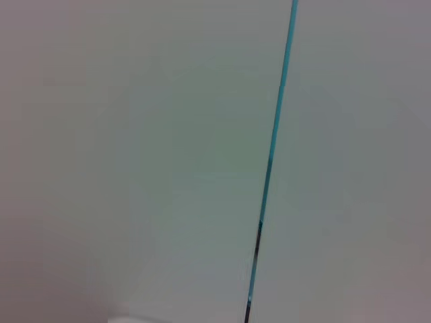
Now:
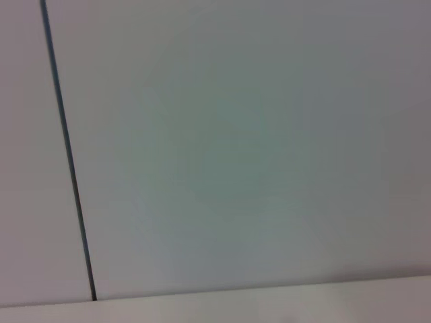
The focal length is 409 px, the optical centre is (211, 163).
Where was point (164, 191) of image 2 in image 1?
[334, 264]
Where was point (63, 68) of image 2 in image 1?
[280, 148]
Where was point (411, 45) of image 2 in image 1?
out of view
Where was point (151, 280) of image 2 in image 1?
out of view
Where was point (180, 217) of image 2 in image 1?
[343, 292]
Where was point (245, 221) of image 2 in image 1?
[405, 312]
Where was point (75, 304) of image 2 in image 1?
out of view
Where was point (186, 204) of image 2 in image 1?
[351, 280]
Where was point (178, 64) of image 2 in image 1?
[375, 160]
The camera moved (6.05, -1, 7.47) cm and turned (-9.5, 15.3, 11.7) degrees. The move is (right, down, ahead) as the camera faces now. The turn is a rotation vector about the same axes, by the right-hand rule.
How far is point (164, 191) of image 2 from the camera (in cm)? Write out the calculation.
Same point in image 1: (334, 264)
Lens distortion: small
Without the rotation = (334, 264) rotated by (9.5, -15.3, -11.7) degrees = (230, 177)
Parallax in x = 230 - 164 = 66 px
Pixels from centre = 230 - 211 = 19 px
Depth = (focal length × move right - pixels from centre × move ahead) / parallax = (409 × 6.05 - 19 × 7.47) / 66 = (2474.45 - 141.93) / 66 = 2332.52 / 66 = 35.3 cm
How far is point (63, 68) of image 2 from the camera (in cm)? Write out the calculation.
Same point in image 1: (280, 148)
Lens distortion: small
Without the rotation = (280, 148) rotated by (9.5, -15.3, -11.7) degrees = (159, 77)
Parallax in x = 159 - 63 = 96 px
Pixels from centre = 159 - 211 = -52 px
Depth = (focal length × move right - pixels from centre × move ahead) / parallax = (409 × 6.05 - (-52) × 7.47) / 96 = (2474.45 - (-388.44)) / 96 = 2862.89 / 96 = 29.8 cm
